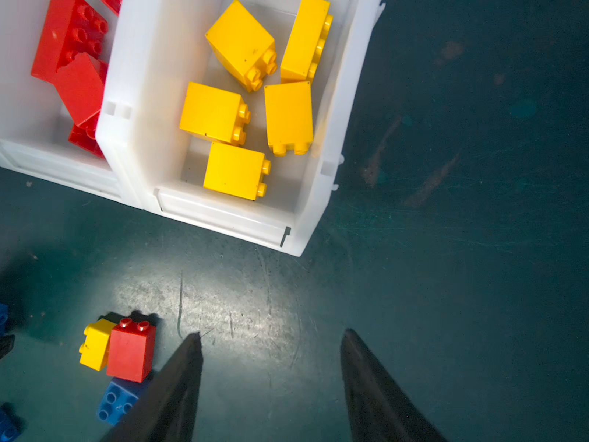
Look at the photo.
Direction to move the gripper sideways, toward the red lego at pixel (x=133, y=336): left.
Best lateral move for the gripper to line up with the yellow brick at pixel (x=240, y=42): left.
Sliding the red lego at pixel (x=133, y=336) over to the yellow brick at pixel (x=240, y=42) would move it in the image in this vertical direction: up.
